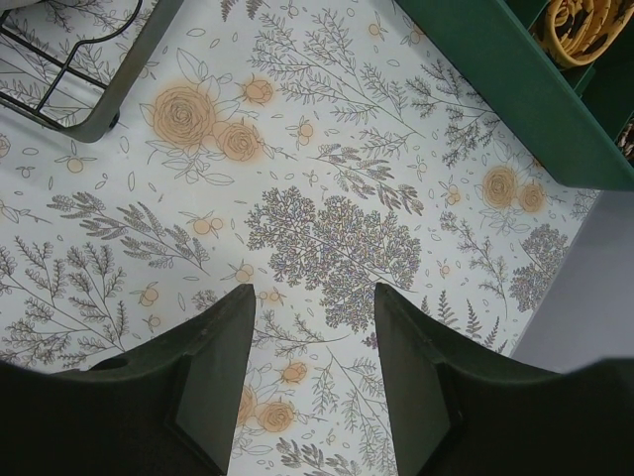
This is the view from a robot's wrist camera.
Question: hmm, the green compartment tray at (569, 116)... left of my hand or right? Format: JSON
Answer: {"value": "right"}

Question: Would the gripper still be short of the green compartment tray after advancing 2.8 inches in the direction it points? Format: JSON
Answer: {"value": true}

